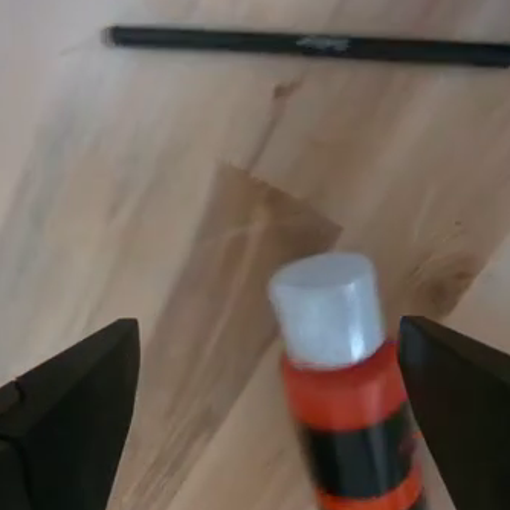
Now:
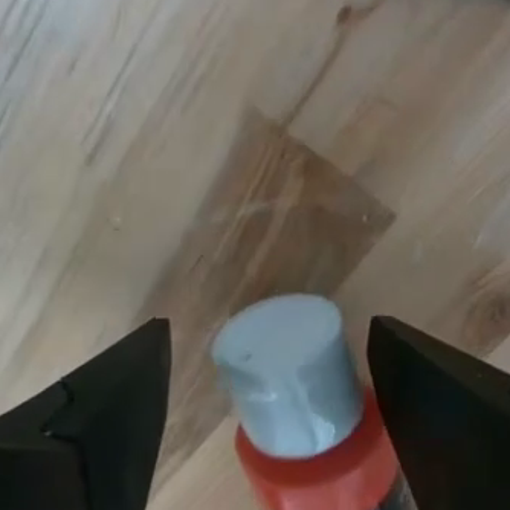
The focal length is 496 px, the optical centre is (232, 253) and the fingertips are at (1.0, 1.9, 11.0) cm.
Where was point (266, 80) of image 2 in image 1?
[230, 141]
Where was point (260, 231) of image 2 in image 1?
[241, 249]
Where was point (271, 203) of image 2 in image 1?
[246, 228]
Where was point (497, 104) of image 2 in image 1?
[400, 138]
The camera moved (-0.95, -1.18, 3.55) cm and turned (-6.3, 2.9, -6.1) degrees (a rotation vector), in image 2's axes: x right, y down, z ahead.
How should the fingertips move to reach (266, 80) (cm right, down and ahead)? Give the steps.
Match in image 1: (230, 141)
Lens distortion: small
Without the rotation = (230, 141) rotated by (6.3, -2.9, 6.1) degrees = (220, 81)
Shift in x = 220 − 266 = -46 px
Pixels from centre = 220 − 232 = -12 px
Depth = (focal length × move right − pixels from centre × move ahead) ÷ shift = (496 × (-0.95) − (-12) × 3.55) ÷ (-46) = (-471.2 − (-42.6)) ÷ (-46) = -428.6 ÷ (-46) = 9.3 cm
Right of the camera = (x − centre x) × depth ÷ focal length = (266 − 232) × 9.3 ÷ 496 = 0.6 cm
Down from the camera = (y − centre y) × depth ÷ focal length = (80 − 253) × 9.3 ÷ 496 = -3.2 cm
Offset = (right, down, depth) − fingertips = (0.6, -3.2, 9.3) − (1.0, 1.9, 11.0) = (-0.4, -5.1, -1.7) cm
Would the fingertips close on that exact spot? no
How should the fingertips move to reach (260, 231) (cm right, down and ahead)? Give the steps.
Match in image 1: (241, 249)
Lens distortion: small
Without the rotation = (241, 249) rotated by (6.3, -2.9, 6.1) degrees = (219, 194)
Shift in x = 219 − 260 = -41 px
Pixels from centre = 219 − 232 = -13 px
Depth = (focal length × move right − pixels from centre × move ahead) ÷ shift = (496 × (-0.95) − (-13) × 3.55) ÷ (-41) = (-471.2 − (-46.15)) ÷ (-41) = -425.05 ÷ (-41) = 10.4 cm
Right of the camera = (x − centre x) × depth ÷ focal length = (260 − 232) × 10.4 ÷ 496 = 0.6 cm
Down from the camera = (y − centre y) × depth ÷ focal length = (231 − 253) × 10.4 ÷ 496 = -0.5 cm
Offset = (right, down, depth) − fingertips = (0.6, -0.5, 10.4) − (1.0, 1.9, 11.0) = (-0.4, -2.4, -0.6) cm
Would the fingertips close on that exact spot? no
